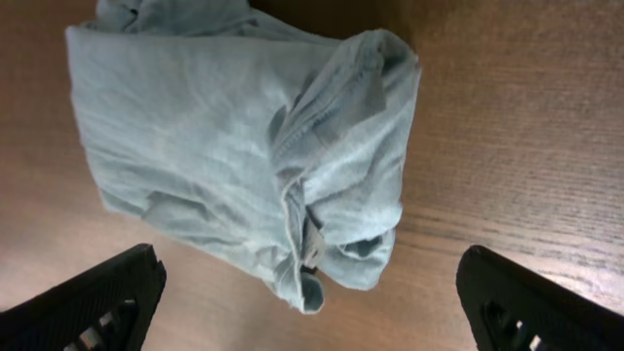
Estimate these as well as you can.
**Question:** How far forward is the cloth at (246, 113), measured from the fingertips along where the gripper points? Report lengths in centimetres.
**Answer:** 8.1

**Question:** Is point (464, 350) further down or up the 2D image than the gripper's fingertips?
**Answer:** down

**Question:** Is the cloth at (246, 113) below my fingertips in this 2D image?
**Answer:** no

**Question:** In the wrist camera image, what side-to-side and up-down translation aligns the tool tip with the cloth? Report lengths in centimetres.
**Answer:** left: 3.1, up: 3.4

